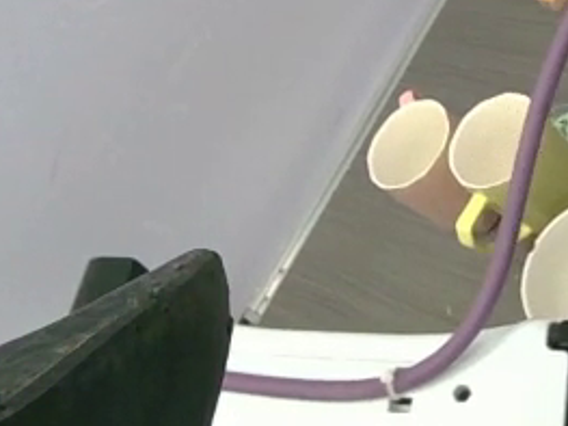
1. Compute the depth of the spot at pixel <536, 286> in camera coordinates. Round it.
about 65 centimetres
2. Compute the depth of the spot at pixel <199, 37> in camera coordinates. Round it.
about 96 centimetres
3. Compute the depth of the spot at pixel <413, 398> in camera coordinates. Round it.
about 33 centimetres
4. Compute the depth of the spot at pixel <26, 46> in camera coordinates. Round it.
about 88 centimetres
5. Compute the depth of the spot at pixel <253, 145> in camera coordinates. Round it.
about 102 centimetres
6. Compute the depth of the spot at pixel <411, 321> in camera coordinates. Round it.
about 82 centimetres
